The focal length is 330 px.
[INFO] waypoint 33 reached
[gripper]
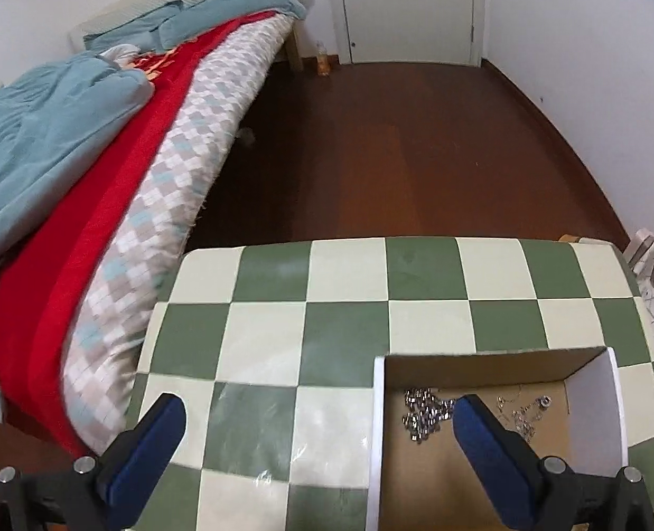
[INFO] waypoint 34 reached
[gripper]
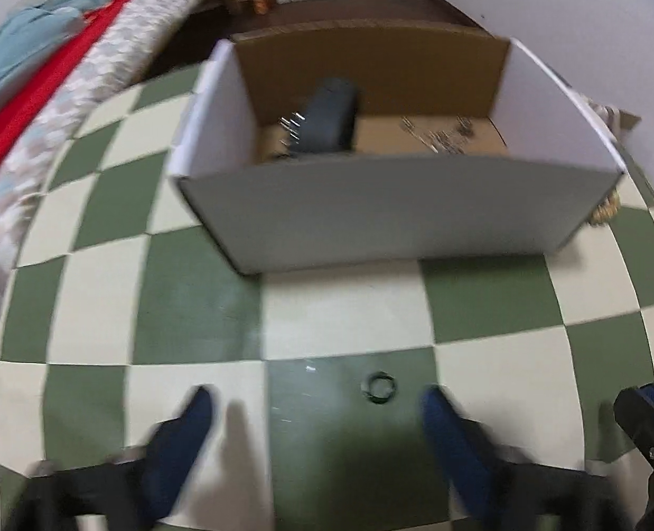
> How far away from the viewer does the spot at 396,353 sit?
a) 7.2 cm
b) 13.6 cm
b) 13.6 cm
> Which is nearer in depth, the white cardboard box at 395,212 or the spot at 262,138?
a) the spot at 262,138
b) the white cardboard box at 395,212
b) the white cardboard box at 395,212
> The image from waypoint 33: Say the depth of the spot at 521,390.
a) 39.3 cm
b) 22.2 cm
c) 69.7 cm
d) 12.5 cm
b) 22.2 cm
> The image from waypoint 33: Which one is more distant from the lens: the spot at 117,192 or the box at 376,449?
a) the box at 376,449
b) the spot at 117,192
b) the spot at 117,192
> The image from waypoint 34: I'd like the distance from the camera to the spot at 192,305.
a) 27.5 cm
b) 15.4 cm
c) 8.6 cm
b) 15.4 cm
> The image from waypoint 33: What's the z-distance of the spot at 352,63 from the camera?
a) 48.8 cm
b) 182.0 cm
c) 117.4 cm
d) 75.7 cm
b) 182.0 cm
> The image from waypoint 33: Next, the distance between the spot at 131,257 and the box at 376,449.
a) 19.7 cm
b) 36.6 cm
b) 36.6 cm
